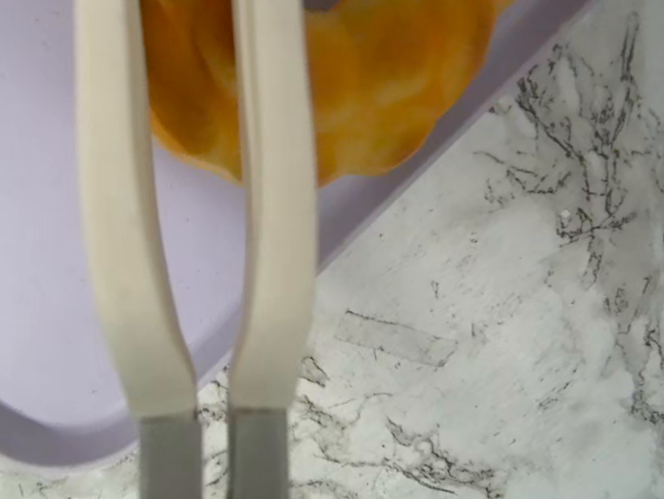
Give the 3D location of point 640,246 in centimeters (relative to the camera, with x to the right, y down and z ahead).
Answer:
(12.3, -0.1, 25.8)

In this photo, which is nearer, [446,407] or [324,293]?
[324,293]

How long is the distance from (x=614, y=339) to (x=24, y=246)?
255 millimetres

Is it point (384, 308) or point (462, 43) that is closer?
point (462, 43)

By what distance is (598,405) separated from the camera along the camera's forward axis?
298 millimetres

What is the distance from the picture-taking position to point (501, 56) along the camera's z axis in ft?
0.58

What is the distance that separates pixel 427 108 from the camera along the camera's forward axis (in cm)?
12.5

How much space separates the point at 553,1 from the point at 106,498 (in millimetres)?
213

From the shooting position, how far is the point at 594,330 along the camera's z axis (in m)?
0.27

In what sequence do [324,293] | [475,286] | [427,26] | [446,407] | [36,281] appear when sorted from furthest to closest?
[446,407] → [475,286] → [324,293] → [36,281] → [427,26]

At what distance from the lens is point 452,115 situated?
0.575ft

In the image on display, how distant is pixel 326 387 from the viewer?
21.4cm

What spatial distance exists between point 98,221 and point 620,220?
228 millimetres

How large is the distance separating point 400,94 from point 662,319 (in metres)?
0.22

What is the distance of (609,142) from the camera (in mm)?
225

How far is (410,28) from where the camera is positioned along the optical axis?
4.71 inches

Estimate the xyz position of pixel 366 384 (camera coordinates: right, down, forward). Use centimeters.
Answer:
(1.1, 5.0, 22.3)

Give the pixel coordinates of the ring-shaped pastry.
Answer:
(418,50)
